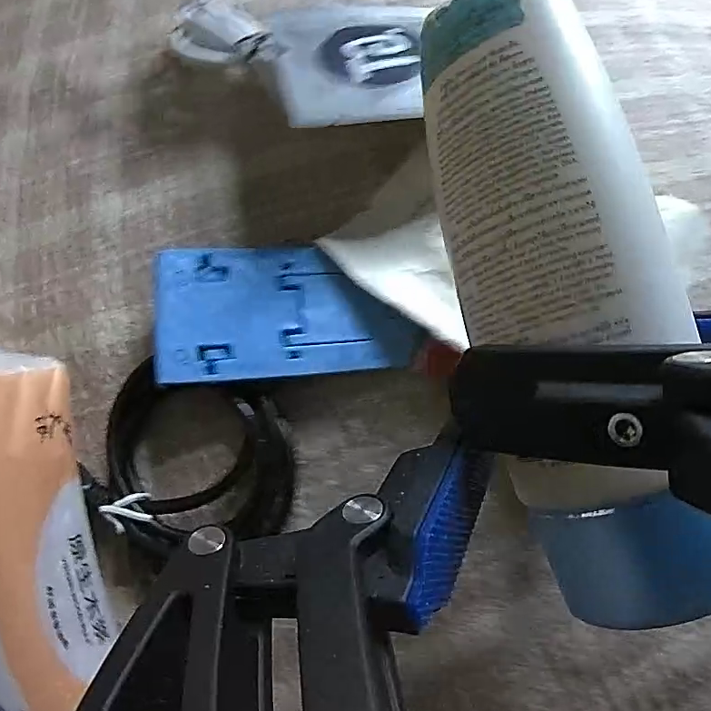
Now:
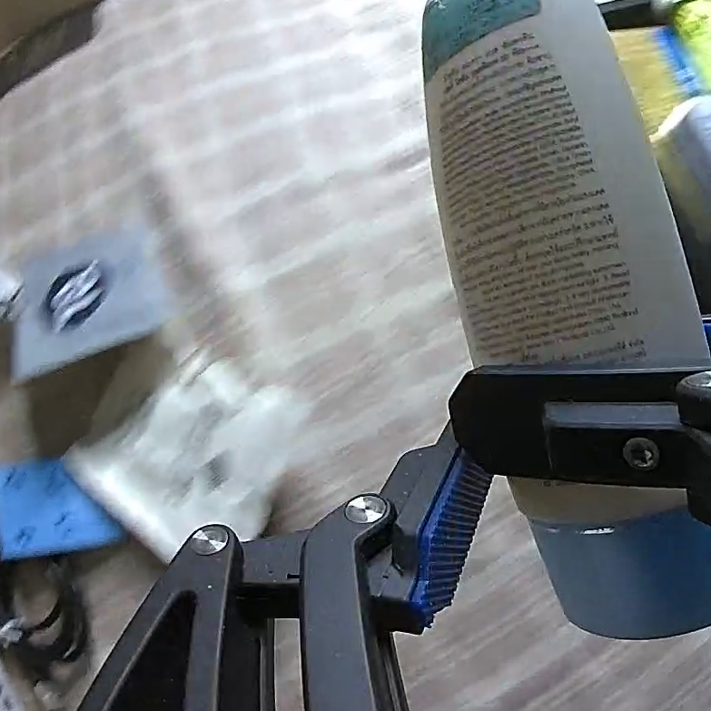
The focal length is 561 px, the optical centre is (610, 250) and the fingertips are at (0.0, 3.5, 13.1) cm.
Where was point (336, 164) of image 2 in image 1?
[666, 17]
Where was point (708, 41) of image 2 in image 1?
out of view
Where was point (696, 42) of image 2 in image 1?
out of view
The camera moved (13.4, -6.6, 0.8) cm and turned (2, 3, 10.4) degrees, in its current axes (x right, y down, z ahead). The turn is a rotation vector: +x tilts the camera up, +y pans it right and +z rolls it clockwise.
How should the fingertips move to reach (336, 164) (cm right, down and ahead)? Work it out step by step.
Same point in image 1: (666, 17)
Lens distortion: too large to triangulate
Estimated depth ≈ 26.1 cm
Right of the camera ≈ -14.1 cm
Down from the camera ≈ -4.4 cm
From the fingertips = (right, down, depth) - fingertips = (-14.1, -4.4, 26.1) - (0.0, 3.5, 13.1) = (-14.1, -7.9, 13.0) cm
Would closing now pinch that exact spot? no
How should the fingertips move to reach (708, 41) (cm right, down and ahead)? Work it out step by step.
Same point in image 1: out of view, so can't triangulate
Estimated depth ≈ 32.3 cm
Right of the camera ≈ 6.0 cm
Down from the camera ≈ -12.8 cm
From the fingertips = (right, down, depth) - fingertips = (6.0, -12.8, 32.3) - (0.0, 3.5, 13.1) = (6.0, -16.3, 19.2) cm
Would closing now pinch that exact spot? no
